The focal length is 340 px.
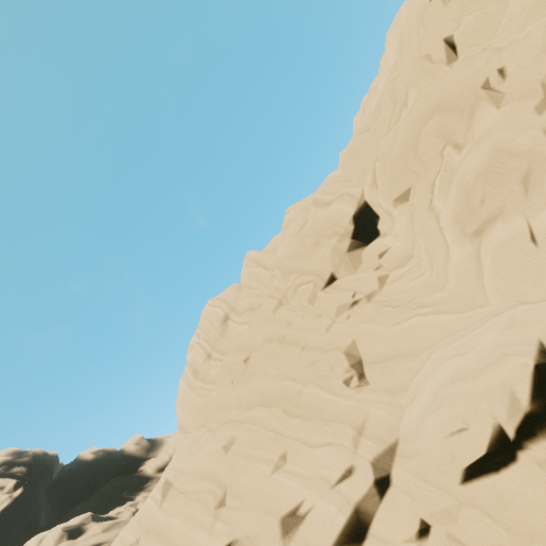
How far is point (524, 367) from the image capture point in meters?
7.69

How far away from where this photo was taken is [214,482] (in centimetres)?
1230

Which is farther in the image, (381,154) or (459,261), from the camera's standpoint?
(381,154)

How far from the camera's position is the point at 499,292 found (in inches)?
428

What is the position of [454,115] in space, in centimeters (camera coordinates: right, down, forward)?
(644, -558, 1262)

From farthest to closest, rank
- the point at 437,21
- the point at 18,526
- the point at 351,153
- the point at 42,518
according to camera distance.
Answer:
the point at 42,518
the point at 18,526
the point at 351,153
the point at 437,21

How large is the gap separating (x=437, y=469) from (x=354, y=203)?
13.1 m

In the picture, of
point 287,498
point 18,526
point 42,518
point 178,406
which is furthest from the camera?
point 42,518

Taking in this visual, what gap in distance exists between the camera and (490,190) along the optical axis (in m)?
10.9

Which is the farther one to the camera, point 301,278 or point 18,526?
point 18,526

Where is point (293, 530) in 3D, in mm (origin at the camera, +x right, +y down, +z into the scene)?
(598, 7719, 9772)

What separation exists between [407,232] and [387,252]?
1.55 metres

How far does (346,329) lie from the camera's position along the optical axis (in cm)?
1598

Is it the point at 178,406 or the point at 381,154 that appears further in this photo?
the point at 178,406

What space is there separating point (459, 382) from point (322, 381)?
238 inches

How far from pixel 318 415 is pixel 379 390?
2.46m

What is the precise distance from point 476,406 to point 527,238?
510cm

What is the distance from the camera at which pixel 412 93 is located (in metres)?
15.4

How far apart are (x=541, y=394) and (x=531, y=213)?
5202 millimetres

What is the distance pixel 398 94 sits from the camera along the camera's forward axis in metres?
16.4

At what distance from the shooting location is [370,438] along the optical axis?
425 inches

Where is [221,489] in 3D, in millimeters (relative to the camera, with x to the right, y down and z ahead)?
(-1907, 7949, 11969)

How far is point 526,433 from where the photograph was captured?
7985mm
